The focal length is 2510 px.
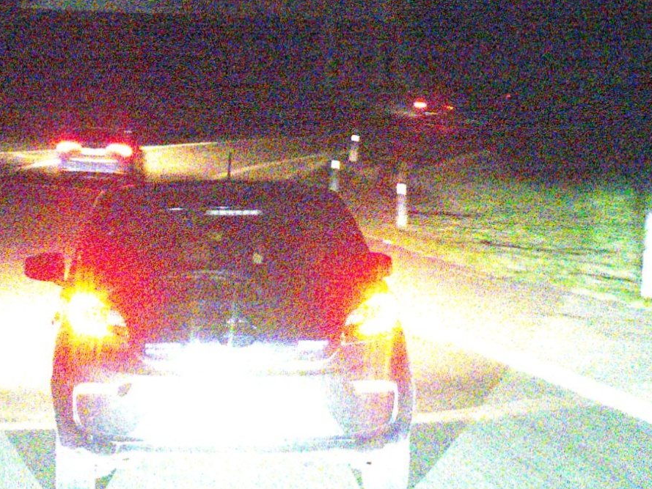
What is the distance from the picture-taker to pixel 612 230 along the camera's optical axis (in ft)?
147

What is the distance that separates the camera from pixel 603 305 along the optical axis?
27633 mm

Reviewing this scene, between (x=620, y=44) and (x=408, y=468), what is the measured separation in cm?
4043

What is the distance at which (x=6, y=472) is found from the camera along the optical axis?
1278 centimetres

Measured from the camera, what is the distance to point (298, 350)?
1018 centimetres

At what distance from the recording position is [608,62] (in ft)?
167

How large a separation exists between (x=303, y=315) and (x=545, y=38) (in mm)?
42175

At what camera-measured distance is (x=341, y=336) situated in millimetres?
10202

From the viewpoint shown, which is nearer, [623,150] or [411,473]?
[411,473]

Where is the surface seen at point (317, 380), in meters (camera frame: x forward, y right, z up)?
(10.09, -0.03, -0.54)

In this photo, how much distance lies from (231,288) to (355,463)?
34.0 inches

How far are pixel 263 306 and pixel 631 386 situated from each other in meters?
7.81

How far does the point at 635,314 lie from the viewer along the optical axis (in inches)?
1031

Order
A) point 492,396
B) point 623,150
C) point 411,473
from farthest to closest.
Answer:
point 623,150 → point 492,396 → point 411,473

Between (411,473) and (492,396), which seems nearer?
(411,473)

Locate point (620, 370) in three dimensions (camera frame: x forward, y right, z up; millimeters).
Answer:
(18918, 2224, -945)

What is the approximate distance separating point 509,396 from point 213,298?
672cm

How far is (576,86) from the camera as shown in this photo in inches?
1986

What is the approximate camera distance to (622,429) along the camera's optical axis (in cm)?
1467

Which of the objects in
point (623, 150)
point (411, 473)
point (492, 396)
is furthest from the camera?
point (623, 150)

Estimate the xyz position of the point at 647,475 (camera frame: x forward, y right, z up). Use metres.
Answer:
(12.40, 1.59, -1.13)

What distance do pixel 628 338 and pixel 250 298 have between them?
12891 millimetres
